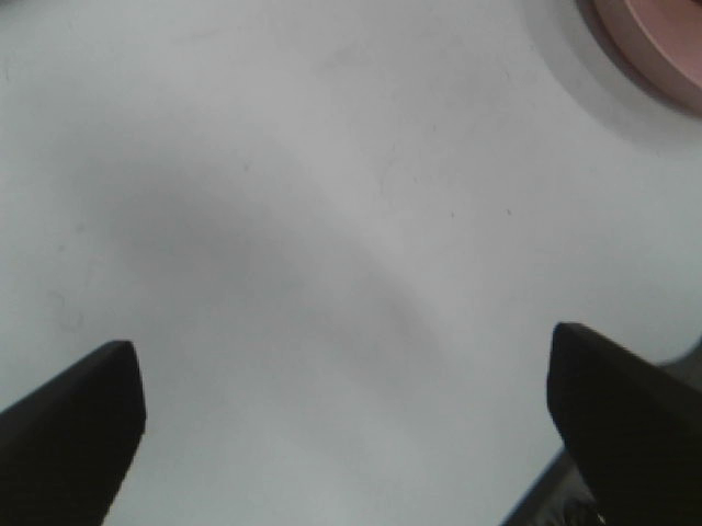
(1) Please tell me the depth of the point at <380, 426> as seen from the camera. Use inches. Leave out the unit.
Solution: 9.2
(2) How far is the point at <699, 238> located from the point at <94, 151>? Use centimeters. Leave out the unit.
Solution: 32.3
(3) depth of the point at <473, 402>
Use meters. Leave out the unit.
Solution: 0.251
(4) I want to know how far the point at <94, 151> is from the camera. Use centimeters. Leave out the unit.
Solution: 22.4
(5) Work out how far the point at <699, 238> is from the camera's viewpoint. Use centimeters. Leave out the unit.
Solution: 31.6
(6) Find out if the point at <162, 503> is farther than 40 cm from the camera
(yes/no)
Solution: No.
